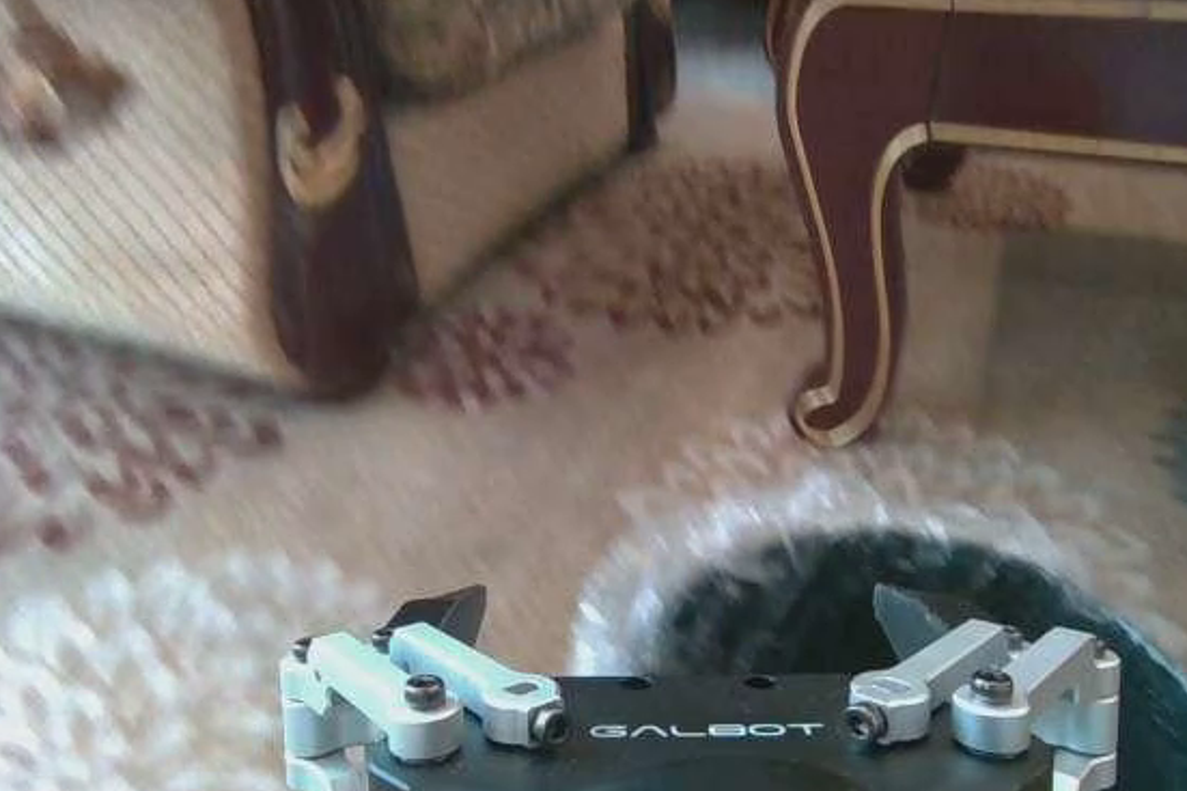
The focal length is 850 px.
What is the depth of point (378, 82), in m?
0.832
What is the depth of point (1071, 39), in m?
0.574
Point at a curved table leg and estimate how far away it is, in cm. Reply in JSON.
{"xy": [858, 74], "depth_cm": 64.3}
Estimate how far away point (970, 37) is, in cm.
59.6
